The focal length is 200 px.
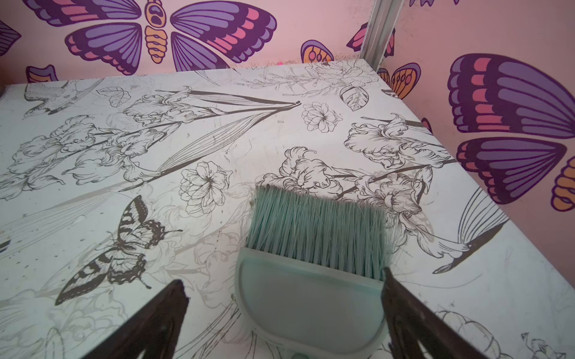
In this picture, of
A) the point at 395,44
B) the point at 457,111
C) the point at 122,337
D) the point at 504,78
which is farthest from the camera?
the point at 395,44

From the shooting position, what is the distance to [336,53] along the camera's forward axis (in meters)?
0.42

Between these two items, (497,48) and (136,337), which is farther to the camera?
(497,48)

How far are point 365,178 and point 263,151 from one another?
123 mm

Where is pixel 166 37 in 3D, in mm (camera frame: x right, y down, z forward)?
(-200, -221, 347)

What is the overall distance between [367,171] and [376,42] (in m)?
0.31

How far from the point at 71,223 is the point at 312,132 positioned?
0.876 feet

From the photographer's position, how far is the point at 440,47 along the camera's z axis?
0.973ft

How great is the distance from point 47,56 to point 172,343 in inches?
19.30

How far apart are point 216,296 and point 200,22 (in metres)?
0.39

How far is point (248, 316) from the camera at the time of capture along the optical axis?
0.14 m

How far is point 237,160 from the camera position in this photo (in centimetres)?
23.9

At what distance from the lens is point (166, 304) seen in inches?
3.21

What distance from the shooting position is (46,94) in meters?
0.31

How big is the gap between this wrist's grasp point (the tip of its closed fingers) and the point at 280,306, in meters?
0.07

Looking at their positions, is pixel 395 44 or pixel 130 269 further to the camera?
pixel 395 44

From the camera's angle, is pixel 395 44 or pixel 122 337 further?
pixel 395 44

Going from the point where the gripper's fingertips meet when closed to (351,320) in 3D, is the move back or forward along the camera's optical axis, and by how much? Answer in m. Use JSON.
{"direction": "forward", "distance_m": 0.048}

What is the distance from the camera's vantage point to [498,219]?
20.0cm

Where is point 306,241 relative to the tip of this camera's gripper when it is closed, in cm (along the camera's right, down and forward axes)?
(1.9, 0.2, 7.8)

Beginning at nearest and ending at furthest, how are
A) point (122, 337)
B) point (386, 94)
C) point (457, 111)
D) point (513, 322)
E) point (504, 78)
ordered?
1. point (122, 337)
2. point (513, 322)
3. point (504, 78)
4. point (457, 111)
5. point (386, 94)

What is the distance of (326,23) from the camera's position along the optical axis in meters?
0.38

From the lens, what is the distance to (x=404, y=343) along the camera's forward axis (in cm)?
8.1

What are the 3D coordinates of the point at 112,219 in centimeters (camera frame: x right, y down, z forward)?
(-16.1, 3.9, 19.1)

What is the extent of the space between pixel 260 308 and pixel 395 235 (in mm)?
134

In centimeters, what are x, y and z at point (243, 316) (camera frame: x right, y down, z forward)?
(-2.9, 9.7, 14.9)

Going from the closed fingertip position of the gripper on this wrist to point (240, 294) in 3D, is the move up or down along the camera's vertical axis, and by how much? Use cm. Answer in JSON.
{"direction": "down", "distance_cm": 3.2}
